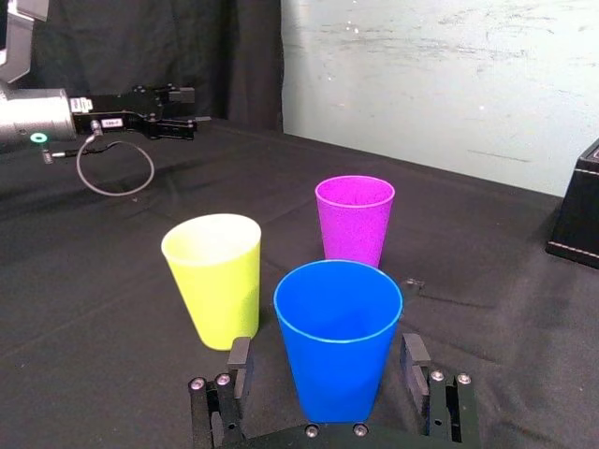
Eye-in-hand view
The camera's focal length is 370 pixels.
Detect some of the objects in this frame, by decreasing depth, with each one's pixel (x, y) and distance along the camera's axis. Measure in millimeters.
- black leather box: [575, 237], 331 mm
- purple cup: [355, 210], 271 mm
- yellow cup: [212, 260], 271 mm
- blue cup: [338, 319], 231 mm

